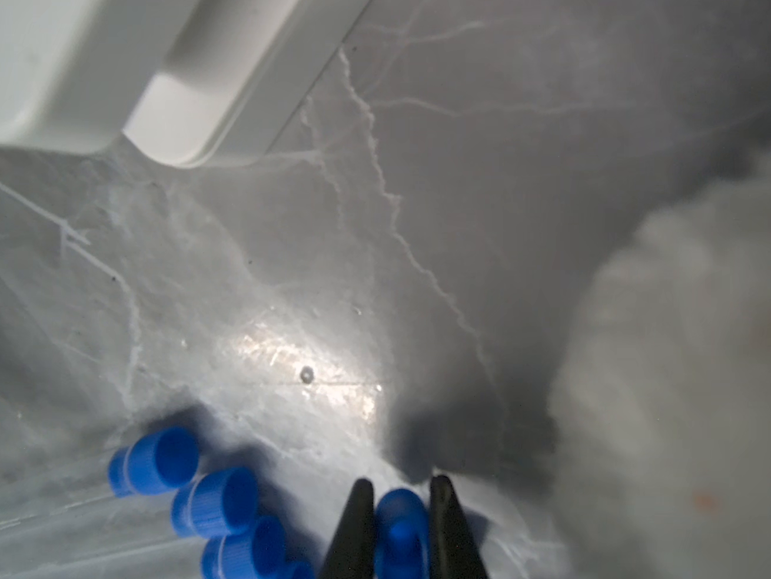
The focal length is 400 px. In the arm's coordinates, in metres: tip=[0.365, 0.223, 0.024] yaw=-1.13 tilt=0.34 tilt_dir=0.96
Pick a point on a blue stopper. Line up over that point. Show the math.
Blue stopper: at (216, 503)
Going straight down, the gripper lands at: (392, 501)
Gap right in the image ≈ -0.046 m
Gap up in the image ≈ -0.006 m
Image right, in the arm's axes = (cos(yaw), sin(yaw)) = (cos(-1.13), sin(-1.13)) = (0.427, -0.904)
Image up, in the arm's axes = (-sin(yaw), cos(yaw)) = (0.904, 0.427)
Move = gap right × image right + gap up × image up = -0.046 × (0.427, -0.904) + (-0.006) × (0.904, 0.427) = (-0.025, 0.039) m
Goal = tip + move = (0.365, 0.223) + (-0.025, 0.039) = (0.340, 0.262) m
Length of the move = √((-0.025)² + 0.039²) = 0.046 m
Lined up before moving (within 0.02 m)? 0.046 ≥ 0.02, so no
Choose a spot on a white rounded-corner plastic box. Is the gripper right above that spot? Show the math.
White rounded-corner plastic box: at (56, 39)
Going straight down, the gripper lands at: (392, 501)
Gap right in the image ≈ -0.028 m
Gap up in the image ≈ 0.081 m
Image right, in the arm's axes = (cos(yaw), sin(yaw)) = (cos(-1.13), sin(-1.13)) = (0.427, -0.904)
Image up, in the arm's axes = (-sin(yaw), cos(yaw)) = (0.904, 0.427)
Move = gap right × image right + gap up × image up = -0.028 × (0.427, -0.904) + 0.081 × (0.904, 0.427) = (0.061, 0.060) m
Goal = tip + move = (0.365, 0.223) + (0.061, 0.060) = (0.426, 0.283) m
Length of the move = √(0.061² + 0.060²) = 0.086 m
Lined up (within 0.02 m)? 0.086 ≥ 0.02, so no
